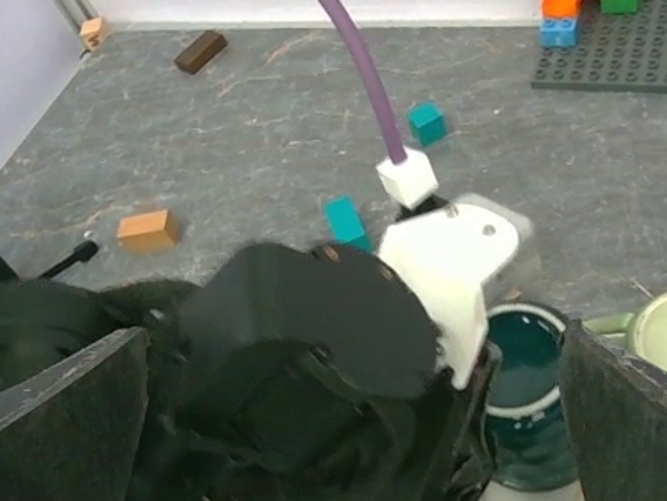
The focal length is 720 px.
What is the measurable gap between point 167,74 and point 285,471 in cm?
72.0

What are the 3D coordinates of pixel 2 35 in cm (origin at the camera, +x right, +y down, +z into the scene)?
(-41.4, -26.9, 91.6)

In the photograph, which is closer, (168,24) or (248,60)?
(248,60)

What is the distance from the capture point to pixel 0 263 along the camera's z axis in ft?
2.252

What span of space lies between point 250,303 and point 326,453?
0.198 feet

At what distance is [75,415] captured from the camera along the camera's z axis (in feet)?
0.368

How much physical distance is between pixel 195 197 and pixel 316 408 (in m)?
0.535

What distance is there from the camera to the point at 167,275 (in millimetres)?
664

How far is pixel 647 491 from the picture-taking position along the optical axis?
0.101 metres

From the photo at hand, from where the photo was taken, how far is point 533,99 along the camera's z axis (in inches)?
25.93

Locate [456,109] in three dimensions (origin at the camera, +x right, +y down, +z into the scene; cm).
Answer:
(11.8, -13.4, 68.1)

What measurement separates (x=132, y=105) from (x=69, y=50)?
235 millimetres

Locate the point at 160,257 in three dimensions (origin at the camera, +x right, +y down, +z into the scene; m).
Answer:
(-0.161, 0.006, 0.681)

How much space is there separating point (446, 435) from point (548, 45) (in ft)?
1.621

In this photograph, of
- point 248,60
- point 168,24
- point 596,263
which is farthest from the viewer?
point 168,24

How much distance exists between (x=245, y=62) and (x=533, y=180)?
388mm

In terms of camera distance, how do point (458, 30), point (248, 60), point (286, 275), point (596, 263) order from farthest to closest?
point (248, 60), point (458, 30), point (596, 263), point (286, 275)

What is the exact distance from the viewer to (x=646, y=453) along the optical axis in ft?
0.332

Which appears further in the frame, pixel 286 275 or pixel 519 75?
pixel 519 75

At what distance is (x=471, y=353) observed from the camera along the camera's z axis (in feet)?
0.942

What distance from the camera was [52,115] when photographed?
888 mm

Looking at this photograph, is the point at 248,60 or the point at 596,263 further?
the point at 248,60

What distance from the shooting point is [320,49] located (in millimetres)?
805
